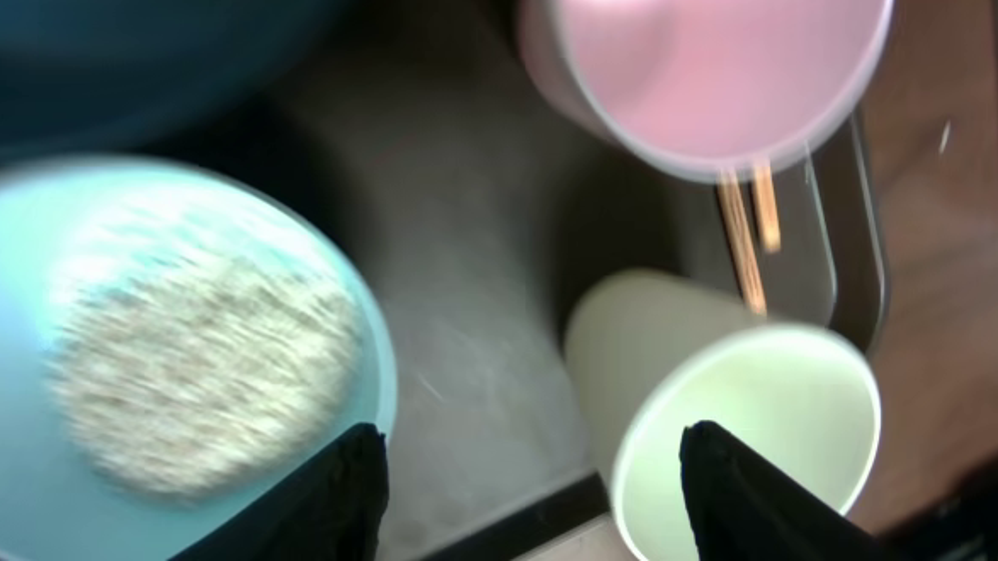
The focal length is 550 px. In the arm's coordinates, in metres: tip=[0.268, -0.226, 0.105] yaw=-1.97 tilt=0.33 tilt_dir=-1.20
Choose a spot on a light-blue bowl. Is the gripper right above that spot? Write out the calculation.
Light-blue bowl: at (62, 515)
Where the gripper would land: (453, 282)
Error right in the picture ≈ -0.117 m
Error up in the picture ≈ -0.055 m
Picture right, in the arm's axes = (cos(yaw), sin(yaw)) = (cos(-1.97), sin(-1.97)) = (-0.389, -0.921)
Picture up, in the arm's axes = (-sin(yaw), cos(yaw)) = (0.921, -0.389)
Move = error right × picture right + error up × picture up = -0.117 × (-0.389, -0.921) + (-0.055) × (0.921, -0.389) = (-0.005, 0.129) m
New position = tip + move = (0.268, -0.226) + (-0.005, 0.129) = (0.263, -0.097) m
Distance to move = √((-0.005)² + 0.129²) = 0.129 m
Lined up (within 0.02 m)? 0.129 ≥ 0.02, so no
